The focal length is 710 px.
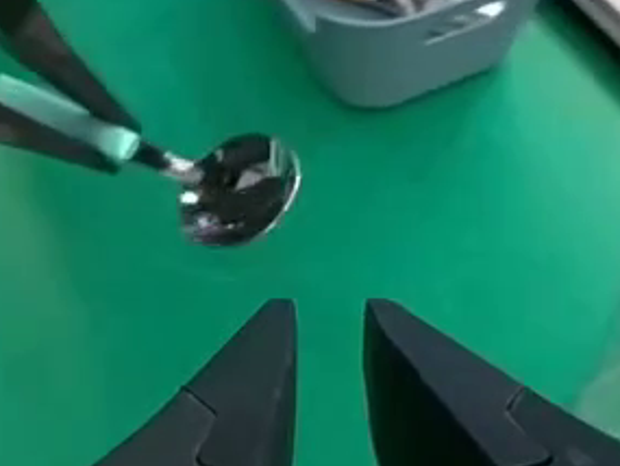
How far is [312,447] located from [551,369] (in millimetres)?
114

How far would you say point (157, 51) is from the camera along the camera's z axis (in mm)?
438

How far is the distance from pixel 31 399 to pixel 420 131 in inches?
9.65

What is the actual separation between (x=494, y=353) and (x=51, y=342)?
21.0 cm

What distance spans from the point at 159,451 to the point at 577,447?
3.8 cm

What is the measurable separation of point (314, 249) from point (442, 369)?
0.279m

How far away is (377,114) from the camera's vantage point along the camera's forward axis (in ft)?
1.333

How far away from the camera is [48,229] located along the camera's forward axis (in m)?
0.370

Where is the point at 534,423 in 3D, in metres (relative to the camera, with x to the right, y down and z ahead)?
(0.022, 0.018, 0.070)

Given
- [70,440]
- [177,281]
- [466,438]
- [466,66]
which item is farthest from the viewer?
[466,66]

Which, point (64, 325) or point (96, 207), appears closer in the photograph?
point (64, 325)

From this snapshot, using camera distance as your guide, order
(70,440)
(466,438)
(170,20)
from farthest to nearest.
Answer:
(170,20) > (70,440) > (466,438)

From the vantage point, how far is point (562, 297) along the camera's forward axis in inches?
13.60

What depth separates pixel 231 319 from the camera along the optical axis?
34.2cm

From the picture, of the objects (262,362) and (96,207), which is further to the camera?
(96,207)

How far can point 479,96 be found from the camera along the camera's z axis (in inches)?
16.18

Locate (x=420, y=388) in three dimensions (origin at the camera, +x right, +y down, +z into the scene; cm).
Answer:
(1.2, 1.7, 8.0)

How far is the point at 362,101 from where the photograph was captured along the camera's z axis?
0.395 metres

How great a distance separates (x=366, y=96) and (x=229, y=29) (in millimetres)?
113

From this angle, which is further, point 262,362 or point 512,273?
point 512,273

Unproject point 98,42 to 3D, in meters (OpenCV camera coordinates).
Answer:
(-0.136, -0.122, 0.444)

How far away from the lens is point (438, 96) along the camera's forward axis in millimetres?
412

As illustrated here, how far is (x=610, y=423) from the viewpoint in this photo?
313 millimetres
